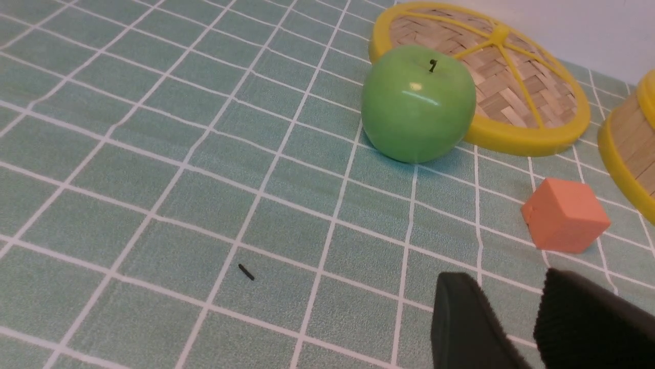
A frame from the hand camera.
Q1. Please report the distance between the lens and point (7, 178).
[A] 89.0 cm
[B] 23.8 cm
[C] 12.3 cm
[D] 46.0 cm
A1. [B]

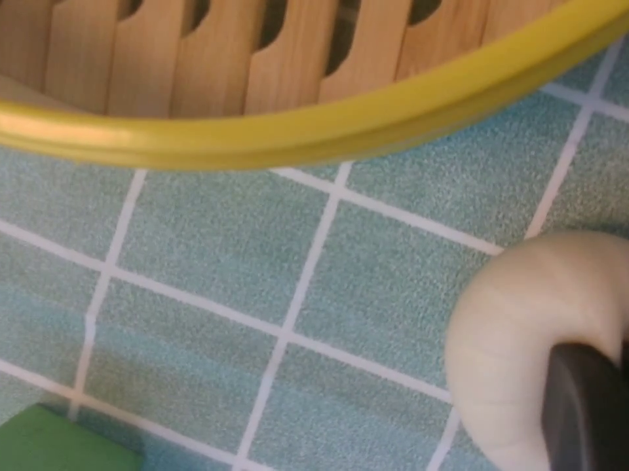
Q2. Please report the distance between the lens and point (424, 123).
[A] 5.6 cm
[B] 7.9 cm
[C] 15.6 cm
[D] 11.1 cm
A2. [B]

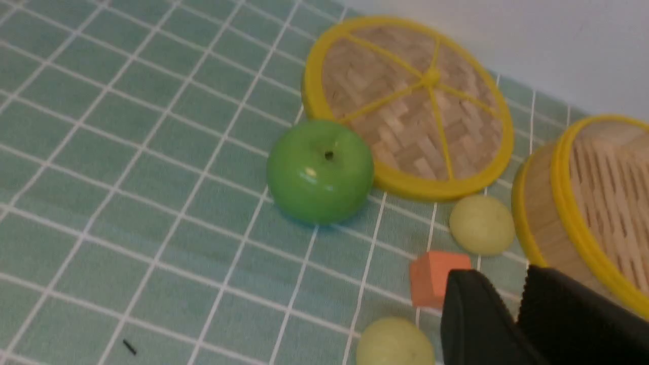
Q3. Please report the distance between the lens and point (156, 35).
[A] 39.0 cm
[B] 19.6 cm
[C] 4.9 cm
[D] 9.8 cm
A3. [A]

